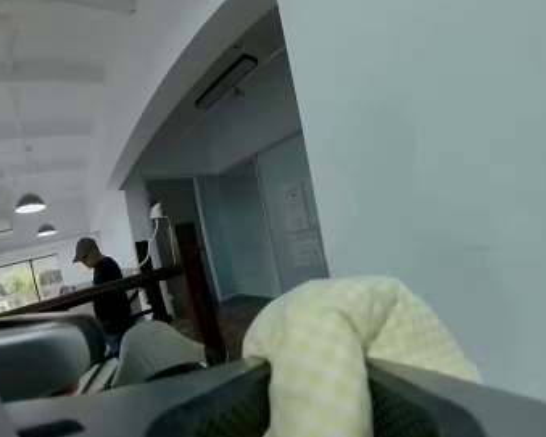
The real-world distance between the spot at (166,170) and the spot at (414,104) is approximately 4.24 m.
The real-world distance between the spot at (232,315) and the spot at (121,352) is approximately 2.60 m.
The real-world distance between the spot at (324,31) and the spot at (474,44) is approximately 0.43 m.
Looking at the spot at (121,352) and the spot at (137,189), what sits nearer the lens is the spot at (121,352).
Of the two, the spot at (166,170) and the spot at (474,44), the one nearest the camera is the spot at (474,44).
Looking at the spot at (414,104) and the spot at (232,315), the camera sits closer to the spot at (414,104).
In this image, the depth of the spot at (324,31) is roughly 0.64 m.
